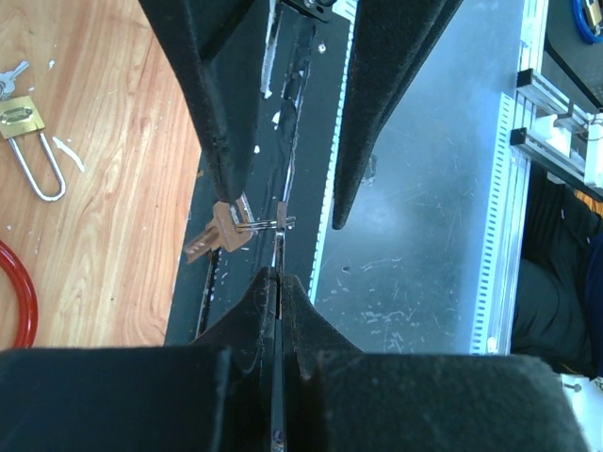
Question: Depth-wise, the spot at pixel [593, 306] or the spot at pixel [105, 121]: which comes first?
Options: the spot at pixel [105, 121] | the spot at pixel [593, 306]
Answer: the spot at pixel [105, 121]

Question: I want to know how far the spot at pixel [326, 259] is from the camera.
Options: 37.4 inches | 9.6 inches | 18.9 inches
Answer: 18.9 inches

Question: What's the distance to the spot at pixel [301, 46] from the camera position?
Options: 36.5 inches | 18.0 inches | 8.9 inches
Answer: 18.0 inches

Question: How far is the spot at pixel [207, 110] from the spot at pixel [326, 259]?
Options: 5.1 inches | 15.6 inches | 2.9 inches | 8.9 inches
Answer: 15.6 inches

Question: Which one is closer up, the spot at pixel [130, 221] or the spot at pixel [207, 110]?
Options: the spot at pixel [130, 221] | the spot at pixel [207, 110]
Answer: the spot at pixel [207, 110]

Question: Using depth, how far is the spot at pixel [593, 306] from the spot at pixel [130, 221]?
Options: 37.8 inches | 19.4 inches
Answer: 37.8 inches

